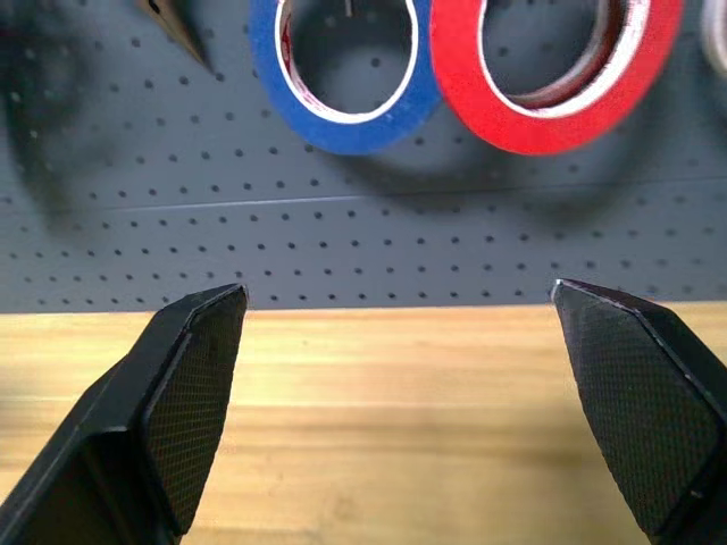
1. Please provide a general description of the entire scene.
The photograph shows a grey perforated board above a light wooden surface, with rolls of blue and red tape in front of the board near the top. Two dark gripper fingers extend into view from the lower left and lower right, with nothing held between them.
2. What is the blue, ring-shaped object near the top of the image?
It is a roll of tape.
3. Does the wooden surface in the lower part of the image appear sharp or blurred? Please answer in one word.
Blurred
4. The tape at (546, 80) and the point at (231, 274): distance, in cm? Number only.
26.0
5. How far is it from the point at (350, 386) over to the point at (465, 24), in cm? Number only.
21.6
